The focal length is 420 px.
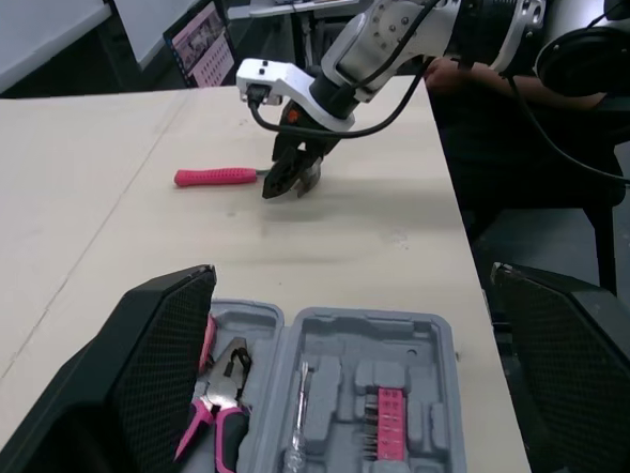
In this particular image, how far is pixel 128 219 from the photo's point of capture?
48.1 centimetres

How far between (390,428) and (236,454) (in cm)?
9.6

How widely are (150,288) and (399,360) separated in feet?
0.821

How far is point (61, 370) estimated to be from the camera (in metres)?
0.062

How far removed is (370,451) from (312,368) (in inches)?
2.65

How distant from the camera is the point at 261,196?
1.559ft

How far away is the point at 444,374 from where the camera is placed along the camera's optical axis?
11.01 inches

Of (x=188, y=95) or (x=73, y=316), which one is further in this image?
(x=188, y=95)

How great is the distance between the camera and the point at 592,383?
65 mm

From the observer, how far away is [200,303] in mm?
93

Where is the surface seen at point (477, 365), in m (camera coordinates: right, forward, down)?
(0.114, 0.293, 0.090)

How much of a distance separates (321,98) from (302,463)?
0.298 metres

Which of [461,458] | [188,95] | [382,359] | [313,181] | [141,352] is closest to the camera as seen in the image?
[141,352]

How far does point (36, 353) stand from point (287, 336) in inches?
8.58

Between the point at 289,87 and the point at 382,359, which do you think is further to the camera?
the point at 289,87

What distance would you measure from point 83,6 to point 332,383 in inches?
43.46

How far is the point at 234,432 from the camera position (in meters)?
0.265

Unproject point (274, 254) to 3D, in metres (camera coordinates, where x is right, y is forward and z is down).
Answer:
(-0.038, 0.403, 0.016)

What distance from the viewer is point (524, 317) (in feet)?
0.285

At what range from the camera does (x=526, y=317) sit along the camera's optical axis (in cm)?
8.6

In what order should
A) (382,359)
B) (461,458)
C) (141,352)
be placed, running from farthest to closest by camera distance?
(382,359), (461,458), (141,352)

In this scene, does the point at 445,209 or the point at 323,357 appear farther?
the point at 445,209

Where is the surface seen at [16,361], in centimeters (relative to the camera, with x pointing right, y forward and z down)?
(-24.9, 35.6, 10.4)
